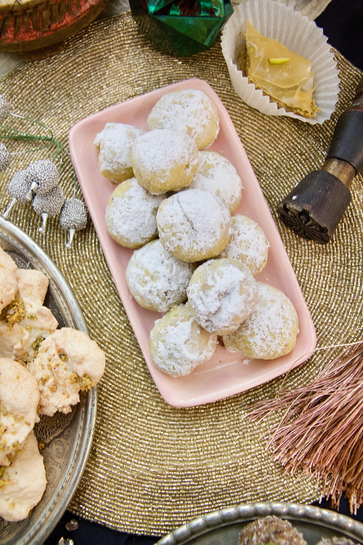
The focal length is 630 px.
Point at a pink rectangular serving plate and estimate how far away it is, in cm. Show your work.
Location: (115, 255)
Edges: (124, 103), (252, 386)
Size in the image = √((252 − 124)² + (386 − 103)²) = 311 px
Real size ≈ 21.1 cm
Distance = focal length × real size ÷ size in the image = 630 × 21.1 ÷ 311 = 42.7 cm
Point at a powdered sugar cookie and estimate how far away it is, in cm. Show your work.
Location: (194, 225)
Edges: (156, 214), (231, 235)
Size in the image = √((231 − 156)² + (235 − 214)²) = 78 px
Real size ≈ 4.7 cm
Distance = focal length × real size ÷ size in the image = 630 × 4.7 ÷ 78 = 38.0 cm
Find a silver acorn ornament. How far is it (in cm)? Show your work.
Location: (73, 217)
Edges: (70, 247), (75, 197)
Size in the image = √((75 − 70)² + (247 − 197)²) = 50 px
Real size ≈ 3.4 cm
Distance = focal length × real size ÷ size in the image = 630 × 3.4 ÷ 50 = 42.8 cm
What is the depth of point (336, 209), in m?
0.418
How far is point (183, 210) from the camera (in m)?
0.378
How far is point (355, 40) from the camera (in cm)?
47.0
